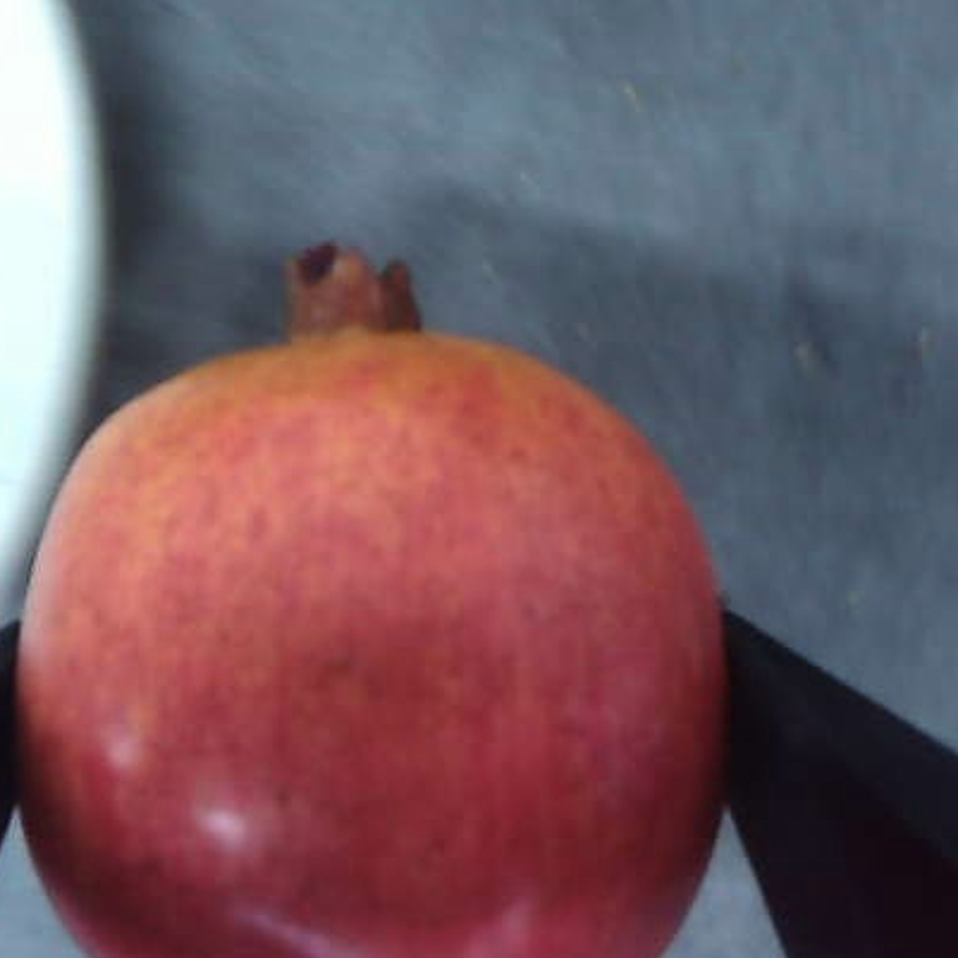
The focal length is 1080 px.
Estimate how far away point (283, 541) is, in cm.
9.0
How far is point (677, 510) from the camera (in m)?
0.109
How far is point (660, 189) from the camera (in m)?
0.168
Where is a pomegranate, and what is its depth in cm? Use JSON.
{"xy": [373, 662], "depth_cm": 8.6}
